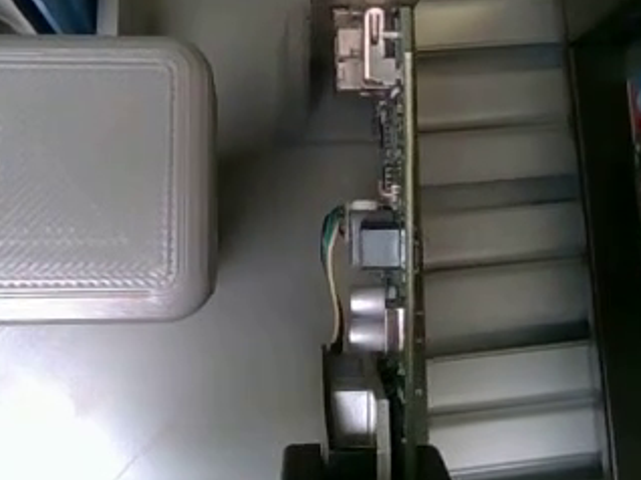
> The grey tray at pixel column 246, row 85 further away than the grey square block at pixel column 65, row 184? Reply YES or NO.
YES.
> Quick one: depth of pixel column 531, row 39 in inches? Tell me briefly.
About 9.0in.
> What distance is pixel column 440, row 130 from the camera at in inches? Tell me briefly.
8.9in.
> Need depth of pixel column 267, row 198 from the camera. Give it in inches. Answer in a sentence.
Pixel column 267, row 198 sits about 8.4in away.
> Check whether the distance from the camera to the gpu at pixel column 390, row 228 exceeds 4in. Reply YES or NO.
YES.
